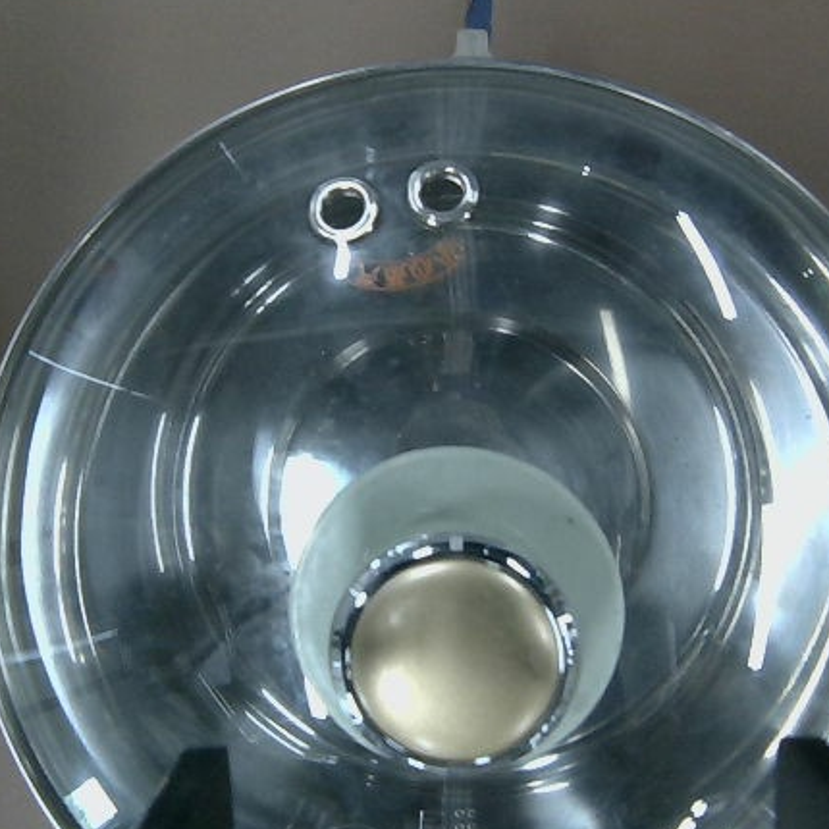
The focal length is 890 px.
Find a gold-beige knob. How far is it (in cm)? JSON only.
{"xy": [454, 658], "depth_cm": 15.6}
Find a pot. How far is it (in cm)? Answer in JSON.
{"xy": [467, 455], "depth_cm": 17.9}
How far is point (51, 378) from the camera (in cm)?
21.7
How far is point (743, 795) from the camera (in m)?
0.23
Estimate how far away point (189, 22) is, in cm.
33.4
